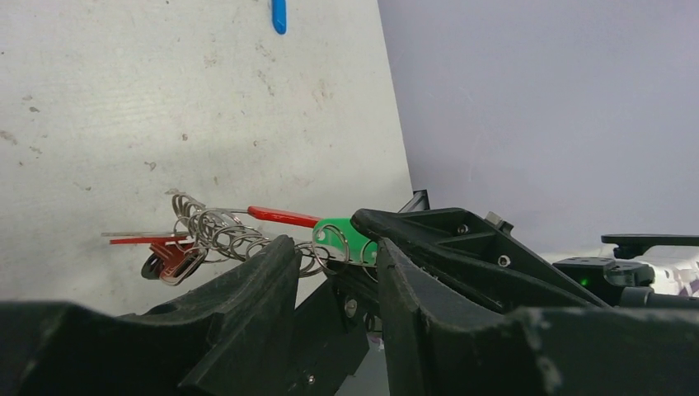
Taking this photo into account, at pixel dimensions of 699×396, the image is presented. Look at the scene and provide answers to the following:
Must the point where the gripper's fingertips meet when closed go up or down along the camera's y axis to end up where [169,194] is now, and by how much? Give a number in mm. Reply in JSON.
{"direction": "up", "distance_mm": 23}

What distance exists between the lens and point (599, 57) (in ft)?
1.836

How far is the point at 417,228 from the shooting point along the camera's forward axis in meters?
0.180

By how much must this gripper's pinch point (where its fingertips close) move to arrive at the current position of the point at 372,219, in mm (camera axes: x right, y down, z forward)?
(17, -9, 12)

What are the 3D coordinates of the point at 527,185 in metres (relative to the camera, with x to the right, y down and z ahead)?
(0.336, -0.032, 0.663)

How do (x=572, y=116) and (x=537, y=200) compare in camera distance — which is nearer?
(x=572, y=116)

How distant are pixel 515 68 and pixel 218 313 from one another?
2.240 ft

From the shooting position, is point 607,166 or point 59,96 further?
point 607,166

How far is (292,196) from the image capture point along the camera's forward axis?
1.277 feet

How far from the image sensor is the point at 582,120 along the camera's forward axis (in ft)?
1.951

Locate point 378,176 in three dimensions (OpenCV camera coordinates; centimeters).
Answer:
(5.1, -4.2, 58.8)

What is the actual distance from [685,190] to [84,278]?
2.569 ft

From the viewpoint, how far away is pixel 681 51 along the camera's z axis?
1.696 feet

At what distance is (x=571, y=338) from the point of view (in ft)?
0.102

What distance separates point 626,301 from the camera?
0.720 feet

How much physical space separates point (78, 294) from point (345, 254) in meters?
0.166

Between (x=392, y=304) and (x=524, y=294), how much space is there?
0.085 meters

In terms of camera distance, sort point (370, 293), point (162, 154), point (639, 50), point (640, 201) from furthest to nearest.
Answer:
1. point (640, 201)
2. point (639, 50)
3. point (162, 154)
4. point (370, 293)

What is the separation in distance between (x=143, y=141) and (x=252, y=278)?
0.204 meters

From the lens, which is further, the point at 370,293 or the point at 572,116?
the point at 572,116

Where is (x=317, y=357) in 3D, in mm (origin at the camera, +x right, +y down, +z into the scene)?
(-34, 176, 403)

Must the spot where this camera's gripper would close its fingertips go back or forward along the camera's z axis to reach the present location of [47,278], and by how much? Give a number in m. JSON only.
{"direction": "forward", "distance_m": 0.047}

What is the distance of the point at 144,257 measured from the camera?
24.3 centimetres

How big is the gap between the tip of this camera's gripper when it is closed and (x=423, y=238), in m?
0.044

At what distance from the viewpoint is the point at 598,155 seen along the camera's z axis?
598mm

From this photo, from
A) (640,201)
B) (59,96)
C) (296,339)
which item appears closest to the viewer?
(59,96)

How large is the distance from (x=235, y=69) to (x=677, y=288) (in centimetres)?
45.7
